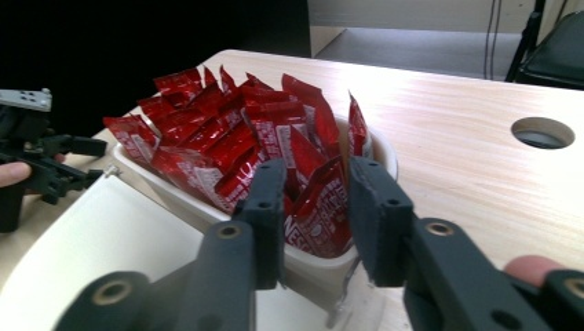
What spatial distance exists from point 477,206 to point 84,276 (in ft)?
0.923

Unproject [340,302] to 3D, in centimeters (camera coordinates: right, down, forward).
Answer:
(1.7, 4.6, 10.0)

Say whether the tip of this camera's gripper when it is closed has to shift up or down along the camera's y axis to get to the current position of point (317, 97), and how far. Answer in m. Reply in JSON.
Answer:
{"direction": "up", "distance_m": 0.037}

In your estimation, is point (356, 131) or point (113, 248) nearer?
point (356, 131)

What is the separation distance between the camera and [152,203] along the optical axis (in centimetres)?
15.8

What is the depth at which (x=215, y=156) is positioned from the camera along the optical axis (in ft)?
0.437

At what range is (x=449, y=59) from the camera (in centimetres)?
161.0

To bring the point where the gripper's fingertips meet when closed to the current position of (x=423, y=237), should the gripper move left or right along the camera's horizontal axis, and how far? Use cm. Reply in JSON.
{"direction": "right", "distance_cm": 2.0}

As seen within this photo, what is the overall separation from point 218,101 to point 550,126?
34.4 centimetres

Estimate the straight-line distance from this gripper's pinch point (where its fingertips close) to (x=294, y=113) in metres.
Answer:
0.039

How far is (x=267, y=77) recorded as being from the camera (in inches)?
19.90

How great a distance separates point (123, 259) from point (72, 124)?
1295 millimetres

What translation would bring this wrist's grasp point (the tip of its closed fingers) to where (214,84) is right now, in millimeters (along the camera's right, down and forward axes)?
(-51, -51, 53)

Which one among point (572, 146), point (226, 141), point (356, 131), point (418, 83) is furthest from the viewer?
point (418, 83)

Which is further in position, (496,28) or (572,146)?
(496,28)

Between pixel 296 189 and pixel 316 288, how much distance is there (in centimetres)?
4.3

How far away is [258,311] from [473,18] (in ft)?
5.108

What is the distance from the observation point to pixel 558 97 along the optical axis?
32.7 cm

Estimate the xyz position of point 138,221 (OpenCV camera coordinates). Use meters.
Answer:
(-0.079, 0.029, 0.154)

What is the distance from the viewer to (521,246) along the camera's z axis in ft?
0.730

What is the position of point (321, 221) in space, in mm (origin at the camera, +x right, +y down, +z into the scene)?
(10, 18, 98)

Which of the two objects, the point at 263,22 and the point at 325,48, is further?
the point at 325,48

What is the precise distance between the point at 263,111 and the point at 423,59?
1.796 metres

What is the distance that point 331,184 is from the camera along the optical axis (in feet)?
0.297

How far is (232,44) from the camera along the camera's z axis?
69.29 inches

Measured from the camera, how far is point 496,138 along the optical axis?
0.303 metres

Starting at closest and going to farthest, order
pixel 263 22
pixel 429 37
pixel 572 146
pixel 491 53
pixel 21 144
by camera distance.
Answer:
pixel 572 146, pixel 21 144, pixel 491 53, pixel 263 22, pixel 429 37
